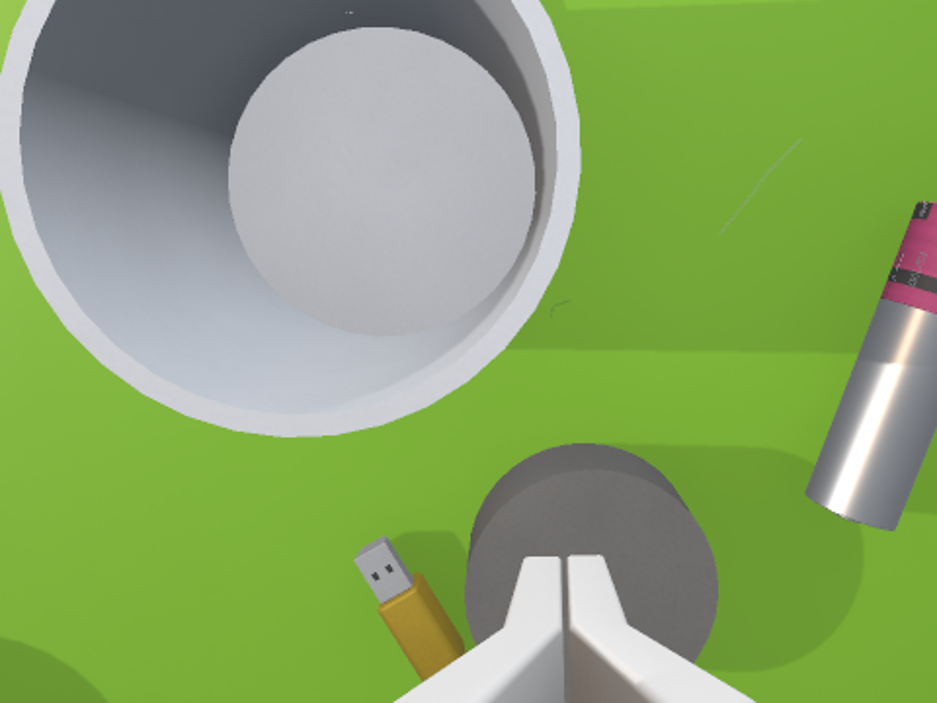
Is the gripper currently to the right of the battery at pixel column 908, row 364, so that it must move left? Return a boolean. false
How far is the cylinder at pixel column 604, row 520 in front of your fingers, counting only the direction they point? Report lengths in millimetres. 45 mm
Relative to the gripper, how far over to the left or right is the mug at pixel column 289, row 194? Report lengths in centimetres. left by 5.9 cm
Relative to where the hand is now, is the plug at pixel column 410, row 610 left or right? left
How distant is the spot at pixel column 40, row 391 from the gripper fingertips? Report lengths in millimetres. 136 mm
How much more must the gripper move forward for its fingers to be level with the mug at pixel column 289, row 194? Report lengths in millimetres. 64 mm
